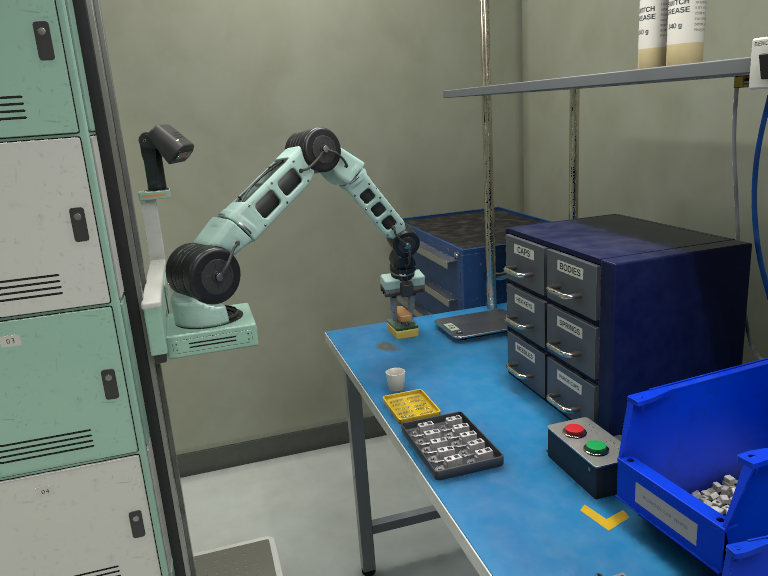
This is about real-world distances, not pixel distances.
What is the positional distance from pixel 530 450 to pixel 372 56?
1.819m

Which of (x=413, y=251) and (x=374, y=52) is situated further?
(x=374, y=52)

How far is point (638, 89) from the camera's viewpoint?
205.2 cm

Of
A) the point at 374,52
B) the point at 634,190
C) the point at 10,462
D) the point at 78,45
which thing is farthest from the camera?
the point at 374,52

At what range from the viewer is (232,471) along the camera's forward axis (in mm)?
2717

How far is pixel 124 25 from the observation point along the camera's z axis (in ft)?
7.415

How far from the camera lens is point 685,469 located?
39.03 inches

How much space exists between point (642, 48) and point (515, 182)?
1.521 meters

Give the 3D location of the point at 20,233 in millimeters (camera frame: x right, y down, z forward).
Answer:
(-618, -93, 1118)

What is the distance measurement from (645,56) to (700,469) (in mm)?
797

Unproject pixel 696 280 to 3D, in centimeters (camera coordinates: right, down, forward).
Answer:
(53.3, -1.3, 112.1)

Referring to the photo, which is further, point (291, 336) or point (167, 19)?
point (291, 336)

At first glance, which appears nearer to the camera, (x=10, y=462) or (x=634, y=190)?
(x=10, y=462)

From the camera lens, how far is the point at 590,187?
7.779 ft

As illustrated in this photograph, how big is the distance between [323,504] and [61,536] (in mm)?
1289

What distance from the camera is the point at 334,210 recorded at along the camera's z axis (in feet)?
8.619

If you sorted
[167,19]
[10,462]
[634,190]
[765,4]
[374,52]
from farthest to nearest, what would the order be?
[374,52], [167,19], [634,190], [765,4], [10,462]

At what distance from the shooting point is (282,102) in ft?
8.107

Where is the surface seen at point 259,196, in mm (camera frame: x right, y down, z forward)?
(-266, -195, 1404)

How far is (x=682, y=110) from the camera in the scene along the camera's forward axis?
188.5 centimetres

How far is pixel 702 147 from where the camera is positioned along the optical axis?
1.832 meters

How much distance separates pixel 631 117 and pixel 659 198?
0.934 feet

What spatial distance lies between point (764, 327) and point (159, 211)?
2.000 m
